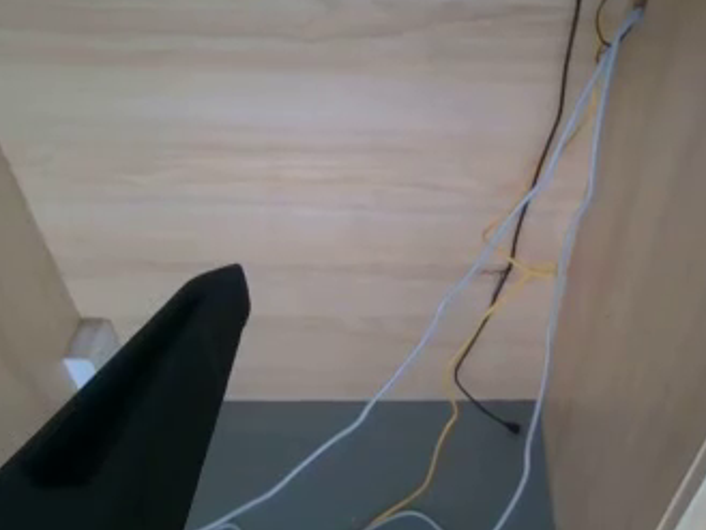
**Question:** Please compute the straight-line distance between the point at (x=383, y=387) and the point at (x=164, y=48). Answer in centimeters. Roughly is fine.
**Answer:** About 62 cm.

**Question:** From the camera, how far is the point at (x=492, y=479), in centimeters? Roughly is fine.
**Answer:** About 110 cm.

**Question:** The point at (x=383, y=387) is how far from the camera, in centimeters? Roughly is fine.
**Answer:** About 121 cm.

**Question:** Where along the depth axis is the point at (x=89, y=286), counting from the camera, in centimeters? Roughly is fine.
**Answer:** About 111 cm.

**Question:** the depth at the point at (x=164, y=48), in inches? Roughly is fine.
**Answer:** About 34 in.

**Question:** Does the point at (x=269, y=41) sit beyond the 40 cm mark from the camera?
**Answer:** Yes.

